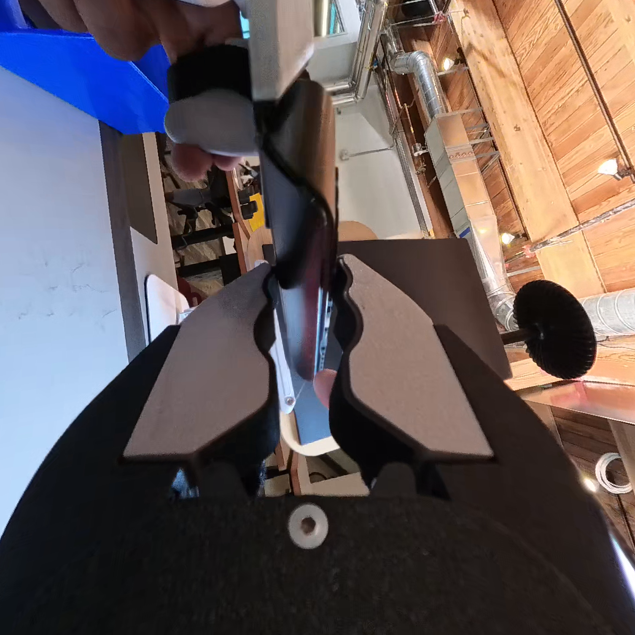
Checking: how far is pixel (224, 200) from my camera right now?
roughly 1810 mm
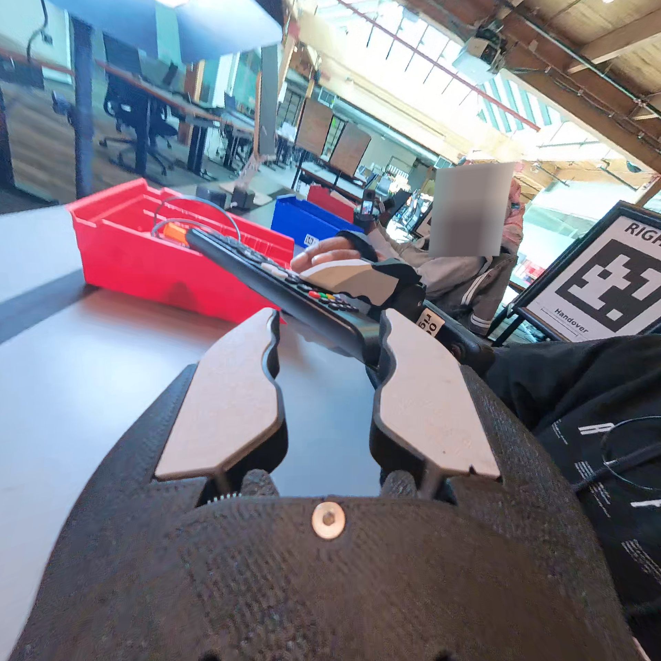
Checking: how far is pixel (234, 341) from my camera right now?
roughly 101 mm
